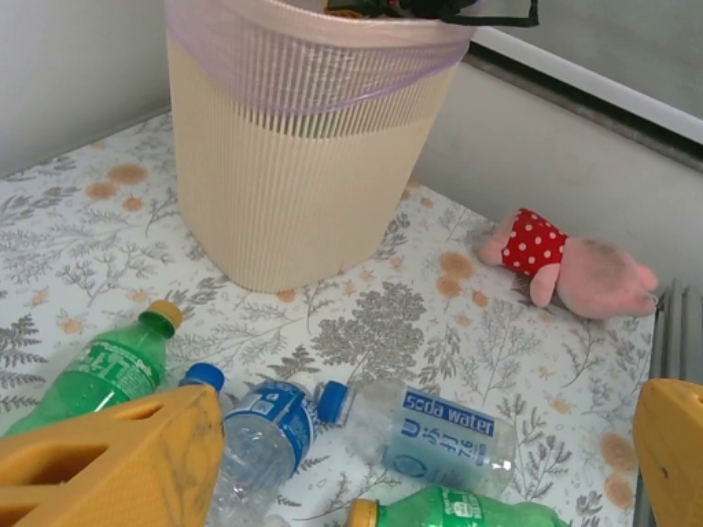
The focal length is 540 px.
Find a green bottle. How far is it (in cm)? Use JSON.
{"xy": [440, 511], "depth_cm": 36.9}
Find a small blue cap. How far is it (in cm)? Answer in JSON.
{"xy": [332, 397], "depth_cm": 43.6}
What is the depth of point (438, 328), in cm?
57.6
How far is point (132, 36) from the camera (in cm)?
69.7
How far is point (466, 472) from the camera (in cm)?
41.6
